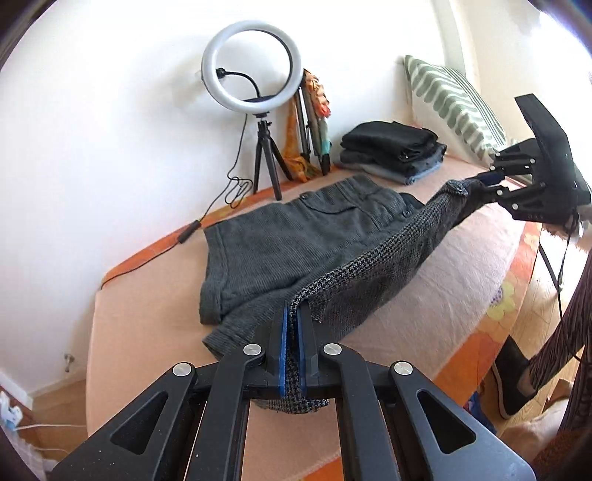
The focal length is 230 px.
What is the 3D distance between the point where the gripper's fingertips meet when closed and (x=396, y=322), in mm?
167

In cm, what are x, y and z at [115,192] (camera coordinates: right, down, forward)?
(-43.7, -13.3, 42.9)

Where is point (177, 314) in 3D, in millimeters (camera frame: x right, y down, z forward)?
(-180, 107, 316)

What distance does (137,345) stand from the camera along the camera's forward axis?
10.86 inches

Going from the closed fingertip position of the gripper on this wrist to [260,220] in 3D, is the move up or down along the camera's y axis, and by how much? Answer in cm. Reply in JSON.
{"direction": "up", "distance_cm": 8.4}

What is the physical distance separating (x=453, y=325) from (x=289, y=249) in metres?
0.251

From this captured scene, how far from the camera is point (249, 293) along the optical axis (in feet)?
0.926

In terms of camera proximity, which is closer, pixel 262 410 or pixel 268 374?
pixel 268 374

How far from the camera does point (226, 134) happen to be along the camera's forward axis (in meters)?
0.516

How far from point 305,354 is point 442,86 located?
993mm

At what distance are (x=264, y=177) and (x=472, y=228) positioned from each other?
533mm

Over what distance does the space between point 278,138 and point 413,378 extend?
63.4 cm

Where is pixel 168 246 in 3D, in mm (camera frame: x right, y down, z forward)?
(-299, 0, 499)

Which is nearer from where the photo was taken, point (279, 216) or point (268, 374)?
point (268, 374)

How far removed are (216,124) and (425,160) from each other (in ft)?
1.736

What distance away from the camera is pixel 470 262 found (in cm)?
26.9

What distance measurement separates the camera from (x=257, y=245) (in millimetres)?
386

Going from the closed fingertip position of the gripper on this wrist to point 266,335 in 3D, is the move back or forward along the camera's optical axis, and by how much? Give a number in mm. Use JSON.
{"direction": "back", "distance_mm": 41}

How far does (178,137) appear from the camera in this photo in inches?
18.03

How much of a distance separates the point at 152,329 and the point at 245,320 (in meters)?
0.173

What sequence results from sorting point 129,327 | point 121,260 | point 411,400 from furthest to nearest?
point 121,260, point 129,327, point 411,400

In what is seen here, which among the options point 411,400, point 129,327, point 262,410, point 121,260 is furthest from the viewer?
point 121,260

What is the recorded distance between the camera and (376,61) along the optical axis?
1.941ft

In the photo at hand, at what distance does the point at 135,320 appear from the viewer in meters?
0.318

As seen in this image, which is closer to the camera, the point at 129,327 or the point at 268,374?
the point at 268,374

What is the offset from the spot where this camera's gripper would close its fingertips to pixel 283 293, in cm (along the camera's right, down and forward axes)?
(-1.0, 2.4, 15.1)

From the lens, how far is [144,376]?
0.230m
